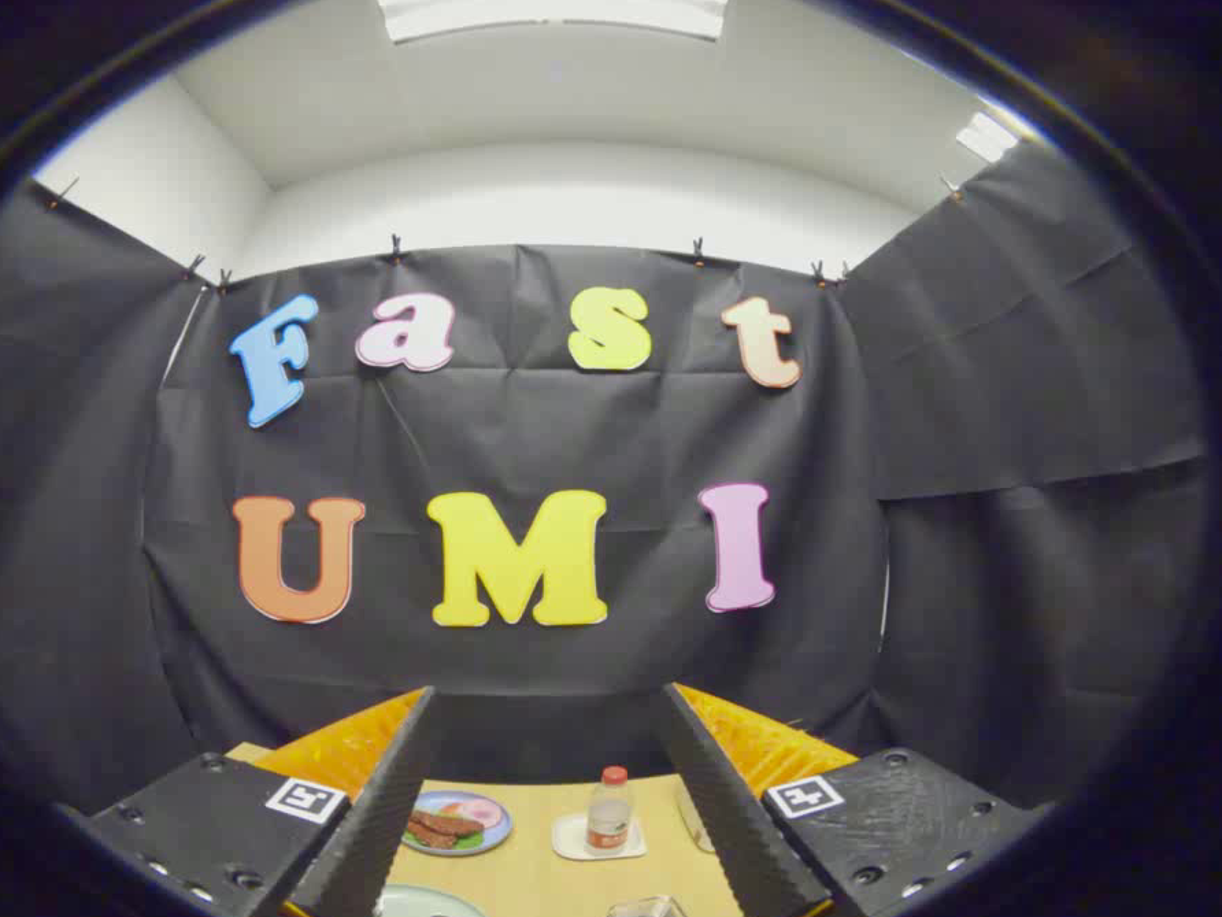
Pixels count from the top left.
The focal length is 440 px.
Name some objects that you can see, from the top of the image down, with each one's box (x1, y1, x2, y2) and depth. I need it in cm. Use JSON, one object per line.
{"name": "yellow letter", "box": [567, 286, 652, 370], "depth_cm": 95.2}
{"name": "pink letter", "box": [356, 293, 455, 371], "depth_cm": 90.8}
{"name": "blue letter", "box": [229, 295, 318, 428], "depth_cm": 87.7}
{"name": "pink letter", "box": [722, 296, 801, 388], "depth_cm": 99.9}
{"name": "pink letter", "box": [699, 482, 775, 613], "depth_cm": 88.1}
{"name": "yellow letter", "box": [427, 489, 608, 626], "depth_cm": 84.4}
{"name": "orange letter", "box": [233, 496, 366, 624], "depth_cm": 81.5}
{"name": "blue oval plate", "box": [403, 791, 512, 857], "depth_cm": 51.6}

